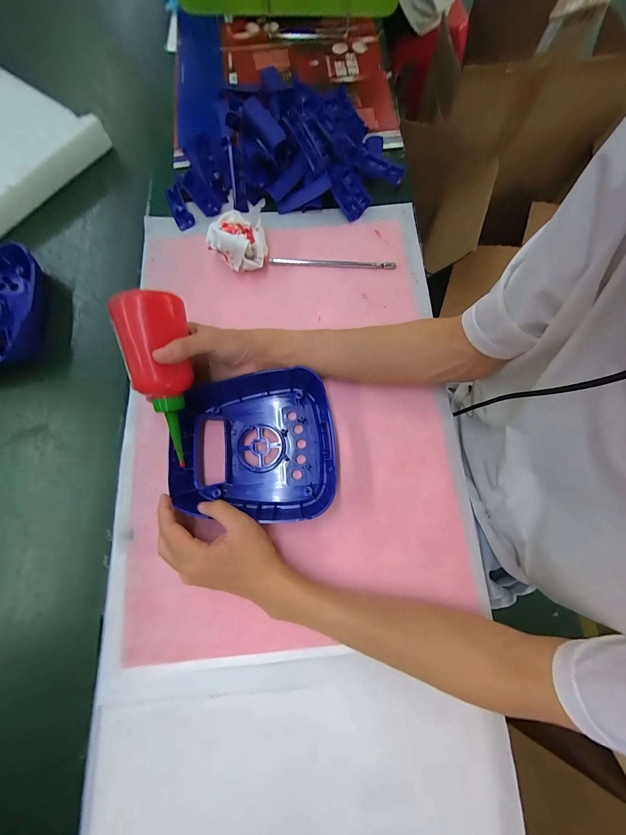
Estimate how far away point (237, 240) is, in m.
0.388
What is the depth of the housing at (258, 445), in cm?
35.0
